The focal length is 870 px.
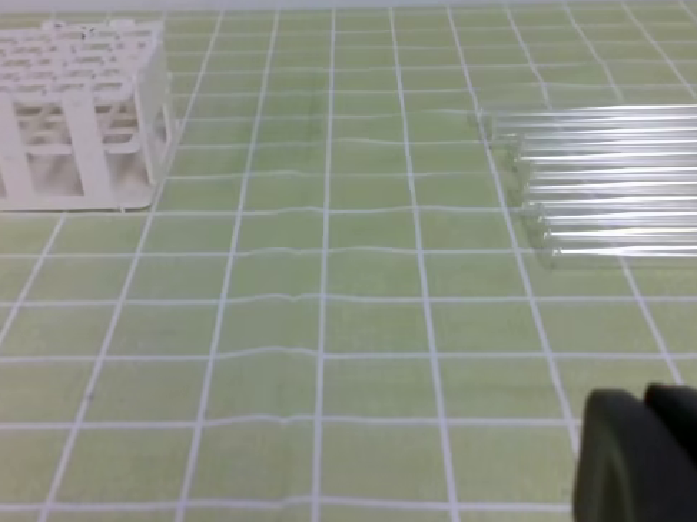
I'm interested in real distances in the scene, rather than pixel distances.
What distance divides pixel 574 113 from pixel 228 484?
355 mm

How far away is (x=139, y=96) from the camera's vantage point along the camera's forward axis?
44.2 centimetres

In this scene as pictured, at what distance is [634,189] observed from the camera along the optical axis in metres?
0.476

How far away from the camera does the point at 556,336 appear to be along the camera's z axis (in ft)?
1.222

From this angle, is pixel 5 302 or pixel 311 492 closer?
pixel 311 492

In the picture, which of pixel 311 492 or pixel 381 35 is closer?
pixel 311 492

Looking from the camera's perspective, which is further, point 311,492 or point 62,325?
point 62,325

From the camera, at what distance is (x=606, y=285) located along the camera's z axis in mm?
403

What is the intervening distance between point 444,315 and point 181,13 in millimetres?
459

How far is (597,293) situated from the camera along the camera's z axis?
1.306 feet

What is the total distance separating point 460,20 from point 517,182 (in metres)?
0.267

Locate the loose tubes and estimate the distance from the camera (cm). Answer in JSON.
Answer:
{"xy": [631, 180], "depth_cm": 48.4}

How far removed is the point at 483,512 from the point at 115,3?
0.592m

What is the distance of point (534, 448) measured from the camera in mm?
319

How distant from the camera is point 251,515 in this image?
0.294 meters

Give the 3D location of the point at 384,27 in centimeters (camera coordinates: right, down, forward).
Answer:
(2.8, -18.4, 69.5)

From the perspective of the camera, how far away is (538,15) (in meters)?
0.712

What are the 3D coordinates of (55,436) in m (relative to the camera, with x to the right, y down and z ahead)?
(-0.111, 0.067, 0.325)
